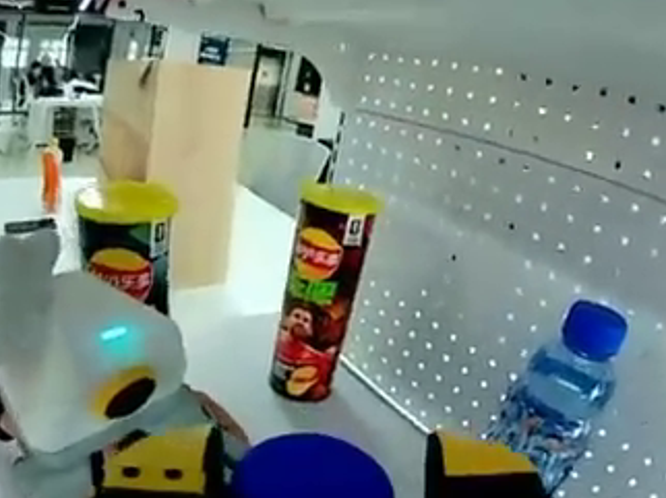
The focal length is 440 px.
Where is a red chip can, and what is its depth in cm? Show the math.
Position in the image: (336, 222)
Endpoints: (287, 287), (352, 299)
Span in pixels = √((352 − 287)² + (299 − 287)²) = 66 px
Physical span ≈ 5.8 cm
Depth = focal length × physical span / span in pixels = 440 × 5.8 / 66 = 38.7 cm
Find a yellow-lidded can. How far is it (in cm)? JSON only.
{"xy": [123, 215], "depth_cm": 23.7}
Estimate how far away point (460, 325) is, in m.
0.393
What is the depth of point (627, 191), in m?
0.263
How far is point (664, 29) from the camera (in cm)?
12.3
